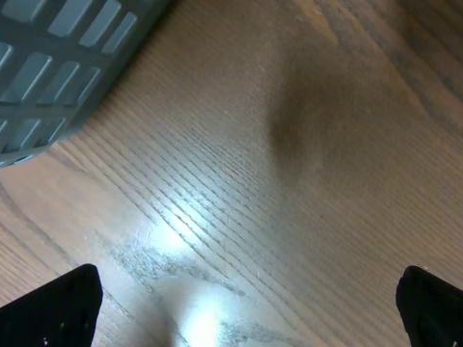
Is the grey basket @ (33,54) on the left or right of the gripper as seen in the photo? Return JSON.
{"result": "left"}
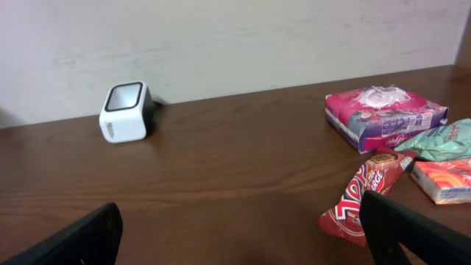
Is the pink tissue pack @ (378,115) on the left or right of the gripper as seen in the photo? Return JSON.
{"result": "right"}
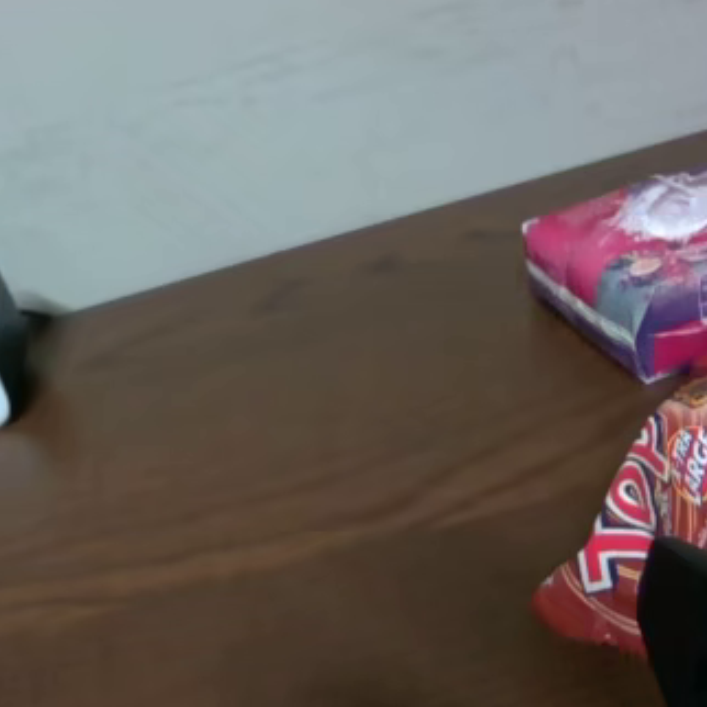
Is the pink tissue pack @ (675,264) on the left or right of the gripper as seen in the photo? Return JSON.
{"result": "right"}
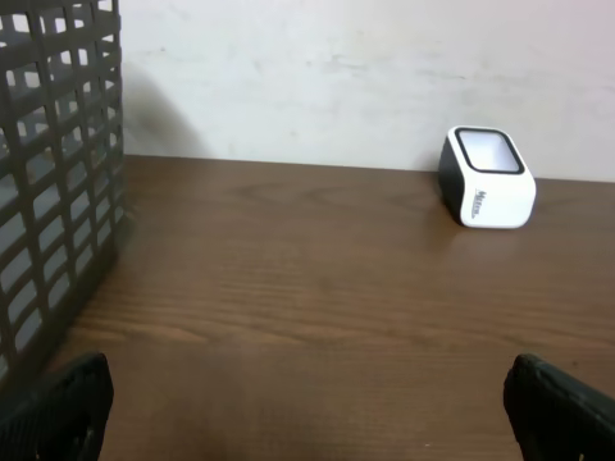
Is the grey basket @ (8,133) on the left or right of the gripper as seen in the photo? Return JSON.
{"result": "left"}
